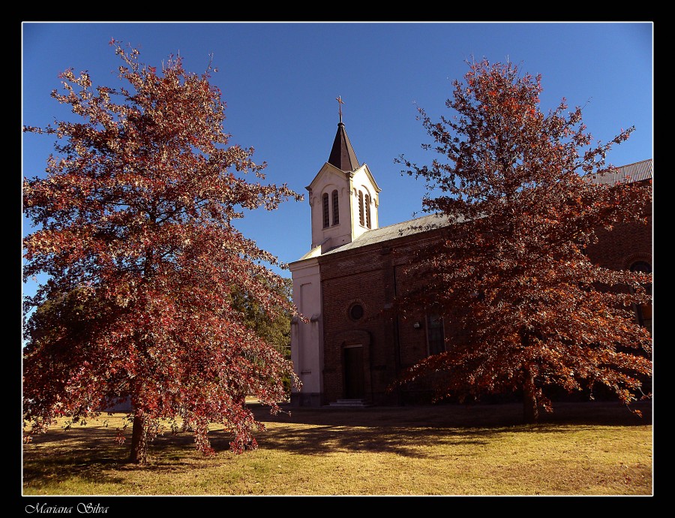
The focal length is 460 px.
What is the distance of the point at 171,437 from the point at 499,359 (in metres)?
8.15

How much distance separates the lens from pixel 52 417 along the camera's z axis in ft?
19.5

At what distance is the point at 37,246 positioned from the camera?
18.7 feet

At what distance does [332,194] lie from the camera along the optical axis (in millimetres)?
27703

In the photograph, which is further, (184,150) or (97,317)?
(184,150)

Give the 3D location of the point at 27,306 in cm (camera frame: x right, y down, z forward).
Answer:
(-457, 70, 672)

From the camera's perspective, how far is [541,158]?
1043 cm

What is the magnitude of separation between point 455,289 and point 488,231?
1578mm

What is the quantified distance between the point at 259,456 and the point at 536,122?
9.40 meters

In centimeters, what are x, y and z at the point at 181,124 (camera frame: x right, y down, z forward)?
(-260, -224, 763)

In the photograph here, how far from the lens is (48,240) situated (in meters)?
5.71

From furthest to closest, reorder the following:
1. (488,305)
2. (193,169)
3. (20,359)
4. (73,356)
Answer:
(488,305) > (193,169) > (73,356) > (20,359)

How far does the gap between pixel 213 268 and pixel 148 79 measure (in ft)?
11.6

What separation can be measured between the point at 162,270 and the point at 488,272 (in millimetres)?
6803

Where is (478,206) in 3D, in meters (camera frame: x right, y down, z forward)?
(3.42, -1.28, 11.08)

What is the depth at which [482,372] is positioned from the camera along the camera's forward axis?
9.51m

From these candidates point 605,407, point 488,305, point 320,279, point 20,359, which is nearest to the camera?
point 20,359

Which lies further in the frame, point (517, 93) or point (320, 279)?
point (320, 279)

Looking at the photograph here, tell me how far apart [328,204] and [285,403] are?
11831mm

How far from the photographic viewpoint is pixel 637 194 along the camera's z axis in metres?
9.67

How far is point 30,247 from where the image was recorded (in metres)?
5.64

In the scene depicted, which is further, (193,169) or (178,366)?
(193,169)

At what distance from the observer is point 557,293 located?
374 inches
